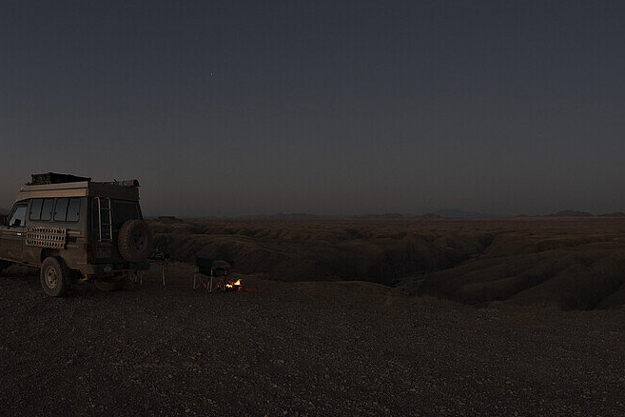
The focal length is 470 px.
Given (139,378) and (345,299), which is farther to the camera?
(345,299)

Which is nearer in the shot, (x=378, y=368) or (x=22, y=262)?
(x=378, y=368)

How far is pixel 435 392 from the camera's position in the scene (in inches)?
280

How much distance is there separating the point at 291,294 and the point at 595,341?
8327 millimetres

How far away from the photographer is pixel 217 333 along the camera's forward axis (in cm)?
991

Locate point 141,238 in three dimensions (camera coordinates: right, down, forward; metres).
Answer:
(-4.74, 0.84, 12.71)

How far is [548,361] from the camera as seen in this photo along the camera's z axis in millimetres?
8860

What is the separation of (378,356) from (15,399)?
5.84 metres

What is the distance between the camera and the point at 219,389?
22.5ft

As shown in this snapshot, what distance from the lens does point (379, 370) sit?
803 cm

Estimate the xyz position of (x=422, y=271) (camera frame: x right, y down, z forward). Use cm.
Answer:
(1633, 956, 7205)

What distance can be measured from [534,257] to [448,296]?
41.0ft

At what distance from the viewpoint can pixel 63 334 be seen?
30.3 ft

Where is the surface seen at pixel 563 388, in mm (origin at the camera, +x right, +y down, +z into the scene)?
(3792, 2747, 7480)

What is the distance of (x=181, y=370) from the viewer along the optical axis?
24.8ft

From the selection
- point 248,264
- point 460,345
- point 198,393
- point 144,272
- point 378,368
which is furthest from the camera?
point 248,264

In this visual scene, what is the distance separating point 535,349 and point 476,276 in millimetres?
36019

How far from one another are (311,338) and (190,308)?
3.90 metres

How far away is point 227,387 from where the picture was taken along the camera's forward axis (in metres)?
6.99

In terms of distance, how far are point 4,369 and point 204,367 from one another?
3.10 metres

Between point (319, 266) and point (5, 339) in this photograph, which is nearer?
point (5, 339)

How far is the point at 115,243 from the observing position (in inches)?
488

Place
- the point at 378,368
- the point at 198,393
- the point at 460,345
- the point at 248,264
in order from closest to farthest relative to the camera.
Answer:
the point at 198,393
the point at 378,368
the point at 460,345
the point at 248,264
